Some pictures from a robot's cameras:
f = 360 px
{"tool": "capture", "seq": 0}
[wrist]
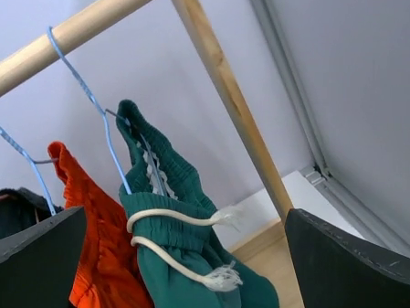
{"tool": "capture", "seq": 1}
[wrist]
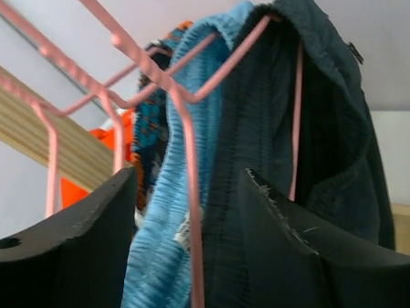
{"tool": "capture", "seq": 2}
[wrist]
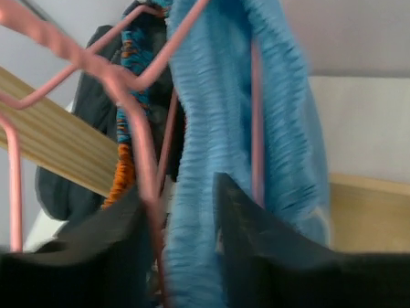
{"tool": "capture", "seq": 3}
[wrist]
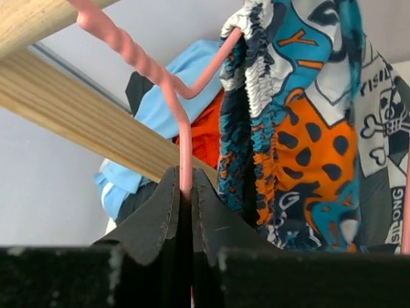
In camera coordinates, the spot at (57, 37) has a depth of 717 mm.
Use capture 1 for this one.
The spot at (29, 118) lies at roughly 256 mm from the camera.
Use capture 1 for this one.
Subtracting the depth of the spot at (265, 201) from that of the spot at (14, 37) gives 652 mm.
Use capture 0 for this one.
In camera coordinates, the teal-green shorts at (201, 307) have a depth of 270 mm.
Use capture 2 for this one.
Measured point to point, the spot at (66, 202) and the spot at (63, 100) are 450 mm apart.
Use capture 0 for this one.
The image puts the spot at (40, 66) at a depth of 340 mm.
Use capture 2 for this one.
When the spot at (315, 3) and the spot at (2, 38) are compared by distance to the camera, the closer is the spot at (315, 3).
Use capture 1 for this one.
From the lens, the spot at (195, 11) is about 523 mm away.
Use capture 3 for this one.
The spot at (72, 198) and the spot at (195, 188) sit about 860 mm from each other.
